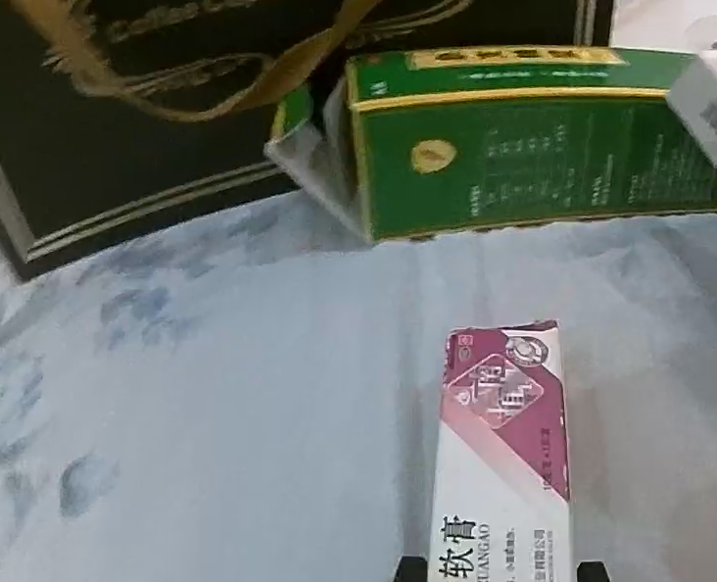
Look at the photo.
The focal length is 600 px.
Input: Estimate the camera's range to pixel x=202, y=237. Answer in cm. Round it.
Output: I'd estimate 24 centimetres.
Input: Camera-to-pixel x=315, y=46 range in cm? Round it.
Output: 21 centimetres or so.
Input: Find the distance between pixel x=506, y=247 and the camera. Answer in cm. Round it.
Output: Approximately 21 centimetres.
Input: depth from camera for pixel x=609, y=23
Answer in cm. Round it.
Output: Close to 23 centimetres.
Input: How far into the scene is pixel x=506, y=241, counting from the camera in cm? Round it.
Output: Pixel x=506, y=241 sits about 21 centimetres away.
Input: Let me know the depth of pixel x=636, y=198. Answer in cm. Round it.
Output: It's roughly 21 centimetres from the lens.
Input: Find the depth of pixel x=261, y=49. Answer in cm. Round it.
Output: Roughly 21 centimetres from the viewpoint.
